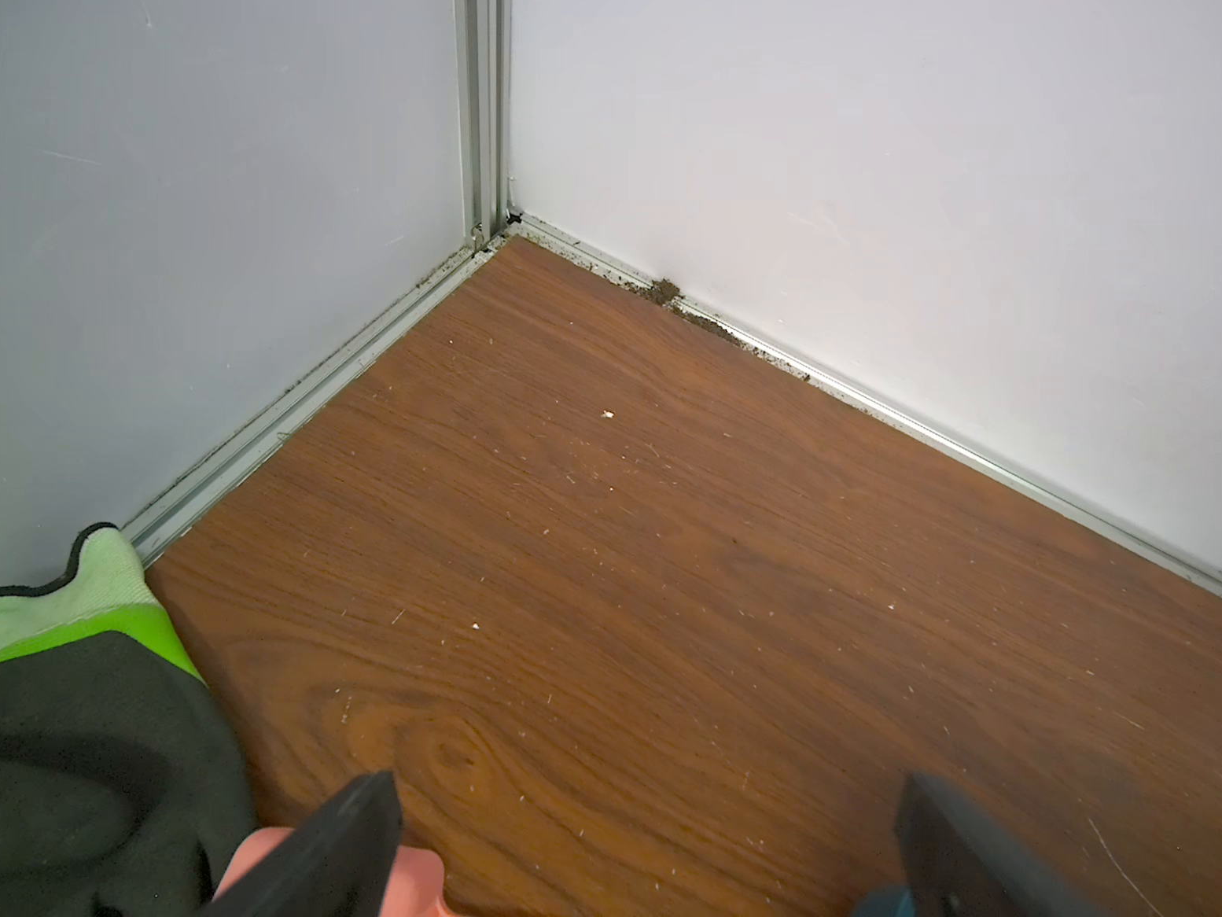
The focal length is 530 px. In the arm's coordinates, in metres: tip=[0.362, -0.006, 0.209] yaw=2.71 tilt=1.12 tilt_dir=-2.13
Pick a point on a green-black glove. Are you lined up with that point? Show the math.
Green-black glove: at (68, 749)
Going straight down, the gripper lands at: (531, 844)
Gap right in the image: about -0.202 m
Gap up in the image: about 0.030 m
Image right, in the arm's axes = (cos(yaw), sin(yaw)) = (cos(2.71), sin(2.71)) = (-0.908, 0.418)
Image up, in the arm's axes = (-sin(yaw), cos(yaw)) = (-0.418, -0.908)
Move = gap right * image right + gap up * image up = -0.202 * (-0.908, 0.418) + 0.030 * (-0.418, -0.908) = (0.171, -0.112) m
Goal = tip + move = (0.362, -0.006) + (0.171, -0.112) = (0.533, -0.118) m
Distance to move = sqrt(0.171^2 + (-0.112)^2) = 0.204 m
Lined up (within 0.02 m)? 0.204 >= 0.02, so no
